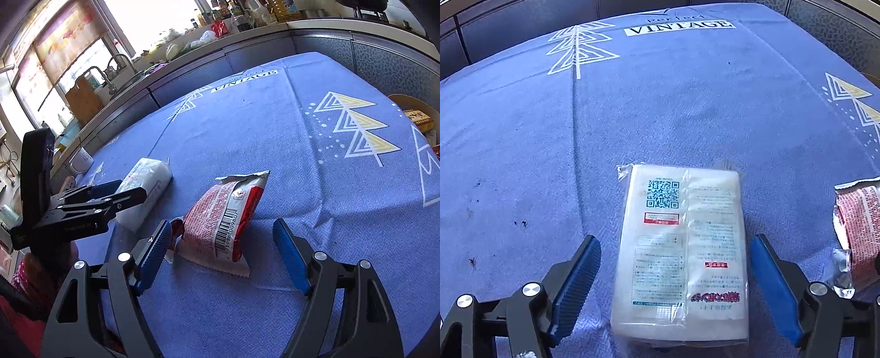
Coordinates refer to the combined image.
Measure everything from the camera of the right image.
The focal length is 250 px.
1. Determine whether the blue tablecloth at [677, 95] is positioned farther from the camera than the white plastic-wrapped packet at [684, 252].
yes
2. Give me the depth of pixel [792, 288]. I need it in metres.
0.073 metres
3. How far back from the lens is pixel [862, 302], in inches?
2.5 inches
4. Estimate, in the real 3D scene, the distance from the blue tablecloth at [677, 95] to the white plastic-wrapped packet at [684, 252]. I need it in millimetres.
159 millimetres
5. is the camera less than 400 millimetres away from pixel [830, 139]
yes
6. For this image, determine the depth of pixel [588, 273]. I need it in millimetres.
101 millimetres
